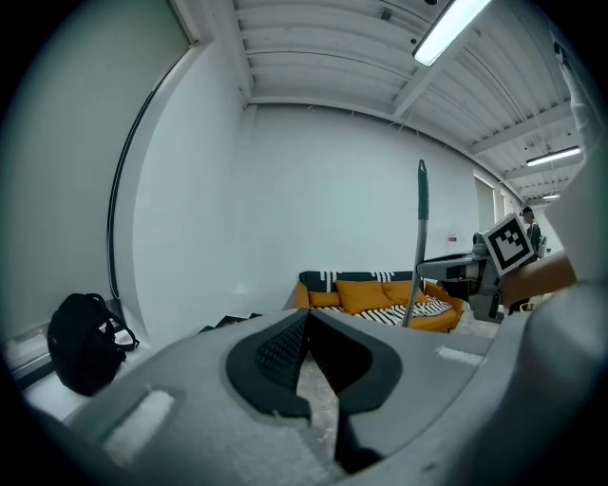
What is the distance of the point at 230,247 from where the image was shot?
4.785 feet

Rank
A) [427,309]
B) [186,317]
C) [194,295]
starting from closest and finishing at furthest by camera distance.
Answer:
[186,317]
[194,295]
[427,309]

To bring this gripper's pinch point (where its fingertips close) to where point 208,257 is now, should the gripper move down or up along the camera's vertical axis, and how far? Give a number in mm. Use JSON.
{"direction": "down", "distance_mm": 92}

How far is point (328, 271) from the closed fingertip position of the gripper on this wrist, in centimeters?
147.0

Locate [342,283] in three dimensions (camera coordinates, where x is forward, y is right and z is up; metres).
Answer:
(1.391, 0.380, -0.430)

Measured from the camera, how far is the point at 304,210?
4.953 feet

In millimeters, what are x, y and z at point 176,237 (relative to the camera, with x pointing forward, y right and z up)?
(731, -809, 19)

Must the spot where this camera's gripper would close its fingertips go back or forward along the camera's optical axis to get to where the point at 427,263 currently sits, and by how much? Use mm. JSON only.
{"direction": "forward", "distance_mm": 99}

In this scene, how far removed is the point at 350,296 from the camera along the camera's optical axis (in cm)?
122.9

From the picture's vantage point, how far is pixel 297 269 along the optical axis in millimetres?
1525

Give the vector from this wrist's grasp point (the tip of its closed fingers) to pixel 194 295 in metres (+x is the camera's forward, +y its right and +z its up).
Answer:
(0.782, -0.840, -0.362)

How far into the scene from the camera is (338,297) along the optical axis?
4.279 feet

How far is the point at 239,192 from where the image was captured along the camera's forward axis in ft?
4.740

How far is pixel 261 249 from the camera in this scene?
149.2 centimetres

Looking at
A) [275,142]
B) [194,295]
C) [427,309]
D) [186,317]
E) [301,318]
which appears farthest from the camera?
[275,142]

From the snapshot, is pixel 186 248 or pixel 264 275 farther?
pixel 264 275

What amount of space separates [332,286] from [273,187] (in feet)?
4.015

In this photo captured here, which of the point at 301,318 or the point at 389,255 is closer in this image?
the point at 301,318

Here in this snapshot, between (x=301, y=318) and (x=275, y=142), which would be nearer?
(x=301, y=318)

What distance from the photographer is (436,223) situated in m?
1.598

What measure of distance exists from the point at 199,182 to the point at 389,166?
2041 mm

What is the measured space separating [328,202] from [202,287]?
1.444 meters

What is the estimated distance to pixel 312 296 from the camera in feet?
4.299

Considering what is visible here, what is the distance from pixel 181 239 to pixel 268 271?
2.952 ft

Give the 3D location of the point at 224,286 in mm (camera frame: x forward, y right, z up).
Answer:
(1372, -846, -482)

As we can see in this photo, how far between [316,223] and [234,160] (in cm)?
116.4

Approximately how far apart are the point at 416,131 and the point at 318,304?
2.723 metres
